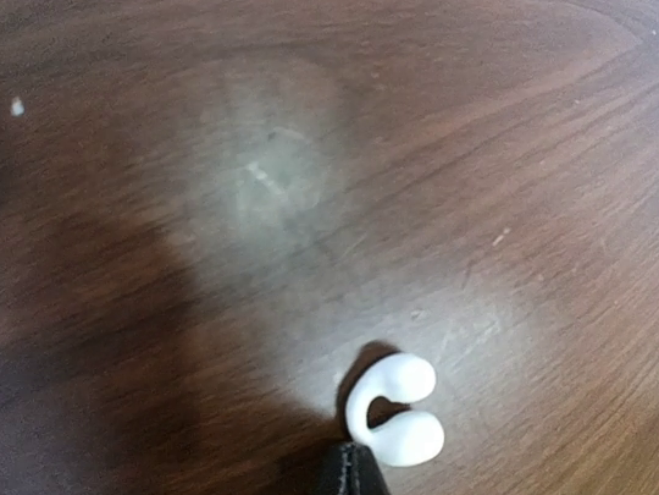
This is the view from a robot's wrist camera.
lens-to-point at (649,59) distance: 15.3 centimeters
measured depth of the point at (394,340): 10.0 centimeters
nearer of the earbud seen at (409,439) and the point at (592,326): the earbud seen at (409,439)
